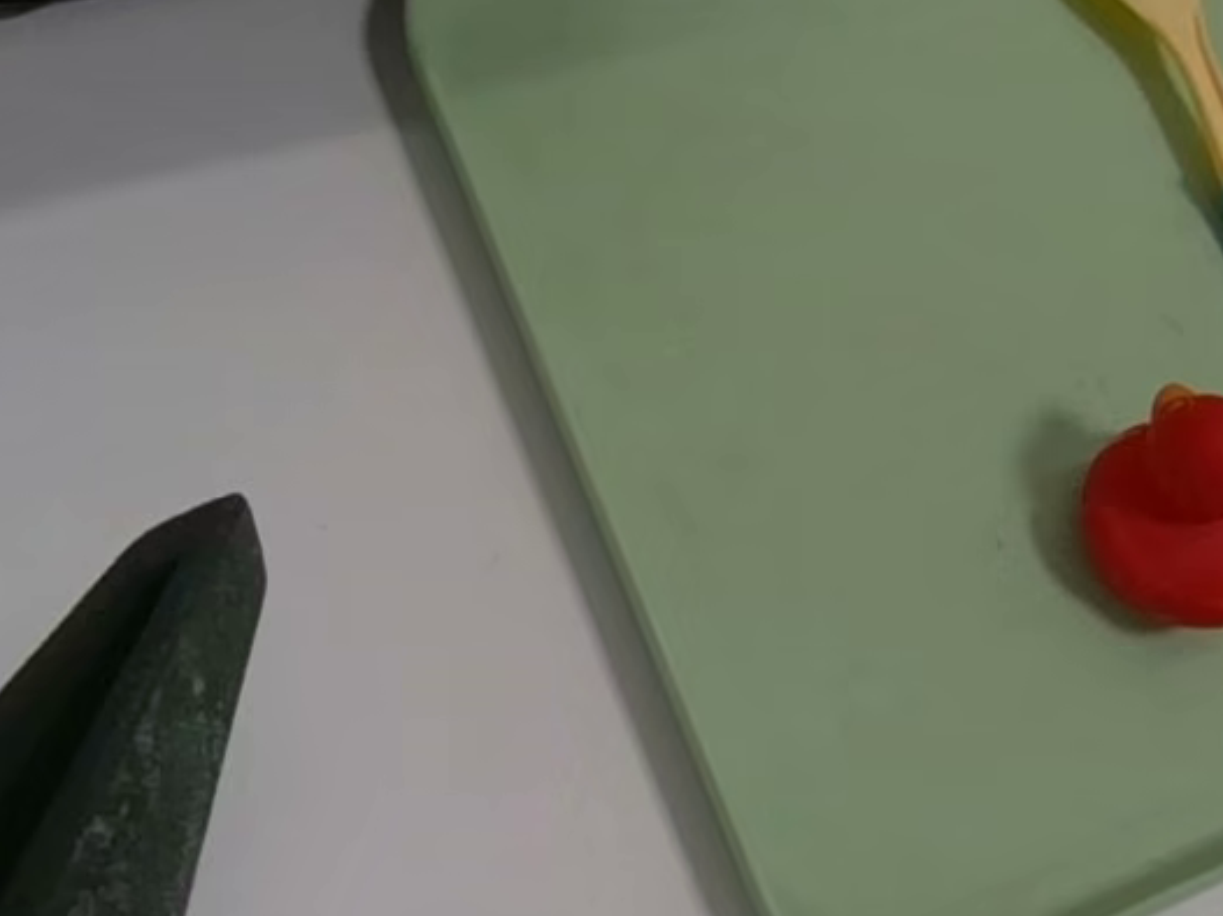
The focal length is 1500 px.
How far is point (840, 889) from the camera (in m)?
0.310
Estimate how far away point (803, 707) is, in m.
0.320
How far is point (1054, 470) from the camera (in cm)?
35.2
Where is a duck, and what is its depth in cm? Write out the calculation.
Pixel: (1179, 507)
Edge pixels: (1179, 389), (1179, 626)
Size in pixels = 626 - 389 = 237 px
True size ≈ 5.2 cm
Distance from the camera = focal length · true size / size in pixels = 1500 · 5.2 / 237 = 32.9 cm
